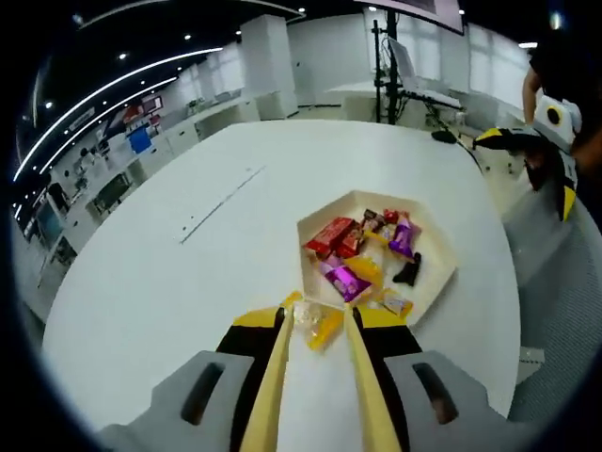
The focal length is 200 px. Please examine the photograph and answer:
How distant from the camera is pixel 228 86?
12.524ft

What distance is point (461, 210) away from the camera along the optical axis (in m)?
0.304

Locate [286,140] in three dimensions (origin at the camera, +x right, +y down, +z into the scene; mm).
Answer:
(-99, -281, 631)

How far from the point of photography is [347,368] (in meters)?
0.161

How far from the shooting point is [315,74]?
12.326 feet

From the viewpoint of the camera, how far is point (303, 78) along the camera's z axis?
153.55 inches

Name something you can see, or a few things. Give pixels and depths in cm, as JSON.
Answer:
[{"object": "monitor stand", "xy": [393, 72], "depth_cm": 68.8}, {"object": "cream hexagonal tray", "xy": [443, 282], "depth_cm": 18.5}, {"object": "round white table", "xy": [169, 253], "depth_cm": 30.4}, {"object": "yellow wrapped sweet", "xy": [317, 326], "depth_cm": 18.3}]

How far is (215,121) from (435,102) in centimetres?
316.4

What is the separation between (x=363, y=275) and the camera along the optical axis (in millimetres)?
219

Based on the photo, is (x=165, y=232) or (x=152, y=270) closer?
(x=152, y=270)

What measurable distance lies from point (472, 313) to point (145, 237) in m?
0.639

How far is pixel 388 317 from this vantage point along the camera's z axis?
0.280ft

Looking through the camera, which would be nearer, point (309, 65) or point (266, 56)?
point (266, 56)

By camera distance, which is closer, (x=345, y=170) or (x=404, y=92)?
(x=345, y=170)

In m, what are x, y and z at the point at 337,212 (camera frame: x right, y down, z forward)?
(0.033, -0.017, 0.306)

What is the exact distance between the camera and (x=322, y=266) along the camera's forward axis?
240 millimetres

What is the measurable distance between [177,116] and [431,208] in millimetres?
4096

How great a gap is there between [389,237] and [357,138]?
17.07 inches
